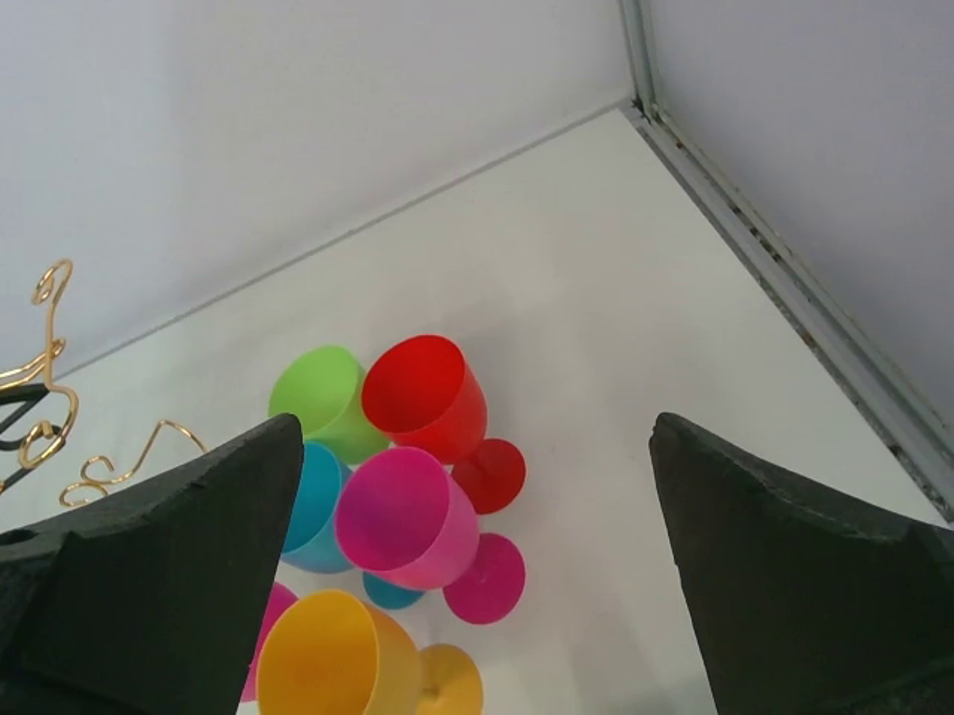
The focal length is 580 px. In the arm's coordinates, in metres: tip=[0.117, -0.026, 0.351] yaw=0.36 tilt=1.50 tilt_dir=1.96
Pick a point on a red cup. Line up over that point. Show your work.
Red cup: at (422, 395)
Going straight down, the gripper lands at: (644, 636)
Error right in the picture ~ -0.129 m
Error up in the picture ~ 0.161 m
Picture right, in the arm's axes = (cos(yaw), sin(yaw)) = (cos(0.36), sin(0.36)) = (0.936, 0.352)
Picture up, in the arm's axes = (-sin(yaw), cos(yaw)) = (-0.352, 0.936)
Move = error right * picture right + error up * picture up = -0.129 * (0.936, 0.352) + 0.161 * (-0.352, 0.936) = (-0.177, 0.105) m
Goal = tip + move = (0.117, -0.026) + (-0.177, 0.105) = (-0.060, 0.079) m
Length of the move = sqrt((-0.177)**2 + 0.105**2) = 0.206 m
Lined up before the move (within 0.02 m)? 0.206 >= 0.02, so no
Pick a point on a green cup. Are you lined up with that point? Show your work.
Green cup: at (319, 388)
Going straight down, the gripper lands at: (644, 636)
Error right in the picture ~ -0.224 m
Error up in the picture ~ 0.187 m
Picture right, in the arm's axes = (cos(yaw), sin(yaw)) = (cos(0.36), sin(0.36)) = (0.936, 0.352)
Picture up, in the arm's axes = (-sin(yaw), cos(yaw)) = (-0.352, 0.936)
Move = error right * picture right + error up * picture up = -0.224 * (0.936, 0.352) + 0.187 * (-0.352, 0.936) = (-0.275, 0.096) m
Goal = tip + move = (0.117, -0.026) + (-0.275, 0.096) = (-0.158, 0.070) m
Length of the move = sqrt((-0.275)**2 + 0.096**2) = 0.291 m
Lined up (within 0.02 m)? 0.291 >= 0.02, so no
